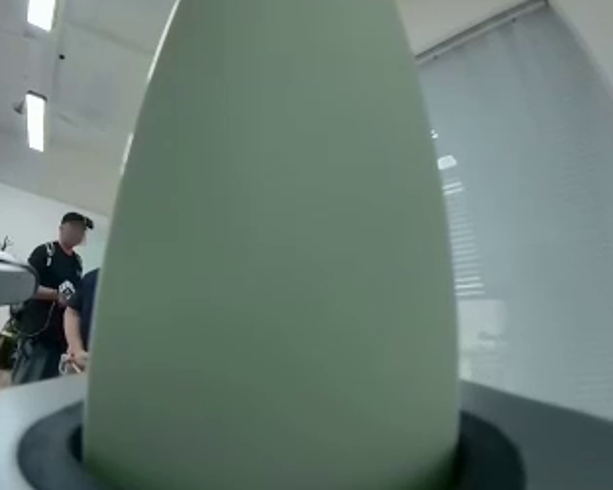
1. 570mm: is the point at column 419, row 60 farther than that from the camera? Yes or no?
yes
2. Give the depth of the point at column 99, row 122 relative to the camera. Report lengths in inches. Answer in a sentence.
From the lens, the point at column 99, row 122 is about 127.0in away.
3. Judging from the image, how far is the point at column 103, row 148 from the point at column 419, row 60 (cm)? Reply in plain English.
Straight-line distance, the point at column 103, row 148 to the point at column 419, row 60: 445.9cm.
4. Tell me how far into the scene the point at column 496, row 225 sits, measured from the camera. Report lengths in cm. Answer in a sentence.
The point at column 496, row 225 appears at a camera distance of 92.0cm.
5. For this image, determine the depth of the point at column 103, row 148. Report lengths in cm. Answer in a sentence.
Relative to the camera, the point at column 103, row 148 sits at a depth of 373.6cm.
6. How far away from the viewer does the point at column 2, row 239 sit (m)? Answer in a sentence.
From where the picture was taken, the point at column 2, row 239 is about 3.140m away.
